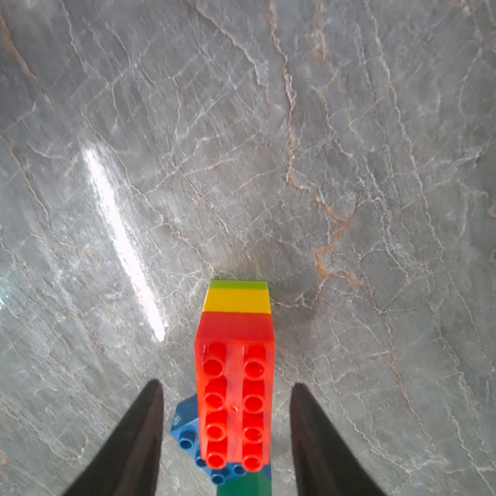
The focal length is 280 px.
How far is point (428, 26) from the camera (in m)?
0.113
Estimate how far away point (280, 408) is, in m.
0.177
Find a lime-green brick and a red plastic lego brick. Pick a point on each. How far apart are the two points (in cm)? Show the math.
Lime-green brick: pixel (225, 284), depth ≈ 14.8 cm
Red plastic lego brick: pixel (234, 343), depth ≈ 10.9 cm
Offset across the image ≈ 1.6 cm
Depth offset = 14.8 - 10.9 = 3.9 cm
Distance = sqrt(offset across the image^2 + depth offset^2) = sqrt(1.6^2 + 3.9^2) = 4.2 cm
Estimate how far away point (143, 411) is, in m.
0.082
